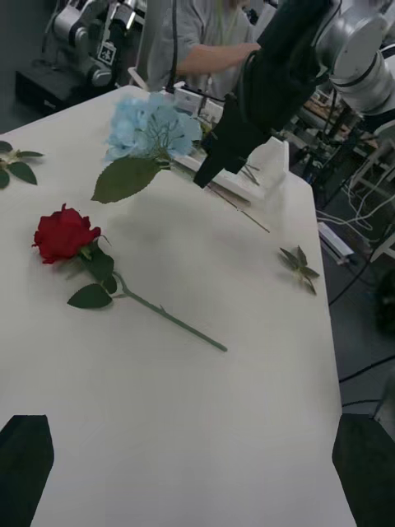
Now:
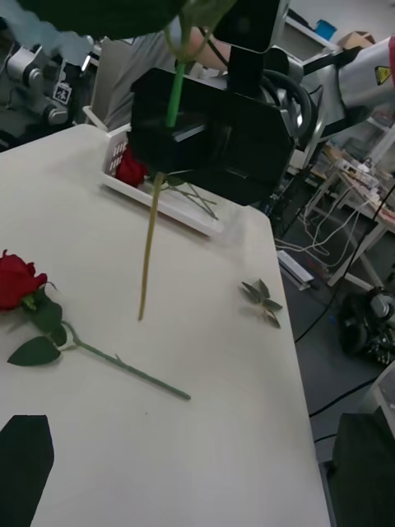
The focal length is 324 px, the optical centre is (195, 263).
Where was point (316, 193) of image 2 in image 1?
[364, 164]
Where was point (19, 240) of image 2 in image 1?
[73, 197]
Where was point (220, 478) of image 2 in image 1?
[251, 420]
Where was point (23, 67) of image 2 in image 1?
[69, 25]
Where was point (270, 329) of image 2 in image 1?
[306, 296]
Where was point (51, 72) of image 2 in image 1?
[95, 30]
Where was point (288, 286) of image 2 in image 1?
[326, 258]
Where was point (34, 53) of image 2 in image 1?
[80, 10]
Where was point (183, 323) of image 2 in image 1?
[222, 282]
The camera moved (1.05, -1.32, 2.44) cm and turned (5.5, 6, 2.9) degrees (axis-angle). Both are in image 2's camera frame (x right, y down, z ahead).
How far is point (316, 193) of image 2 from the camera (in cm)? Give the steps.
In image 1: (364, 164)
Lens distortion: small
With the camera's turn undone = (364, 164) rotated by (-5.5, -6, -2.9) degrees = (315, 194)
Parallax in x = 315 - 316 = -1 px, too small to triangulate
Depth ≈ 397.5 cm
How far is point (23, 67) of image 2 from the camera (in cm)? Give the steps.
In image 1: (69, 25)
Lens distortion: too large to triangulate
Depth ≈ 184.2 cm
